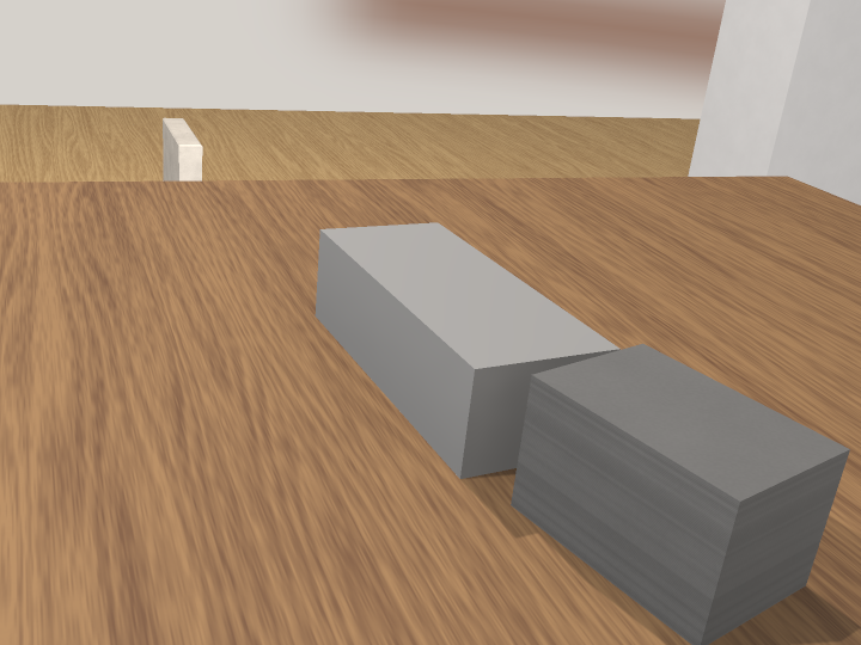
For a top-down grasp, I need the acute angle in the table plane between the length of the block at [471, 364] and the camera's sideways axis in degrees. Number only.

63

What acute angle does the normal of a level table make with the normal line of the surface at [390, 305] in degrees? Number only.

90

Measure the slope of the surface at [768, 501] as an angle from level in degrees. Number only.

90

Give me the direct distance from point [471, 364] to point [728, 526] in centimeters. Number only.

7.2

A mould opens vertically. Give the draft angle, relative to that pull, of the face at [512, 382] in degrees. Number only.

0

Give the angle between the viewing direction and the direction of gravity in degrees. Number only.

66

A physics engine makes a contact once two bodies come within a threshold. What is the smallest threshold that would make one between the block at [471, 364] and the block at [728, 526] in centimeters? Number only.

0.7

